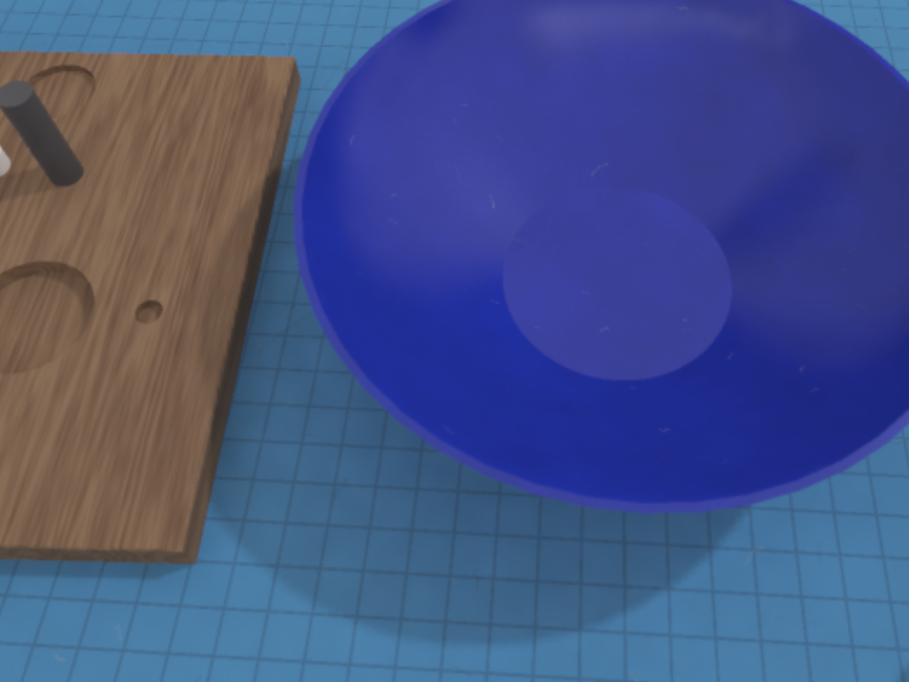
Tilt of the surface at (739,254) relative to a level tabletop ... 34°
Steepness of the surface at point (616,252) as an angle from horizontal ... 0°
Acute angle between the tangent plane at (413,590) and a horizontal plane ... 0°
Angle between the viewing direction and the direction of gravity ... 29°
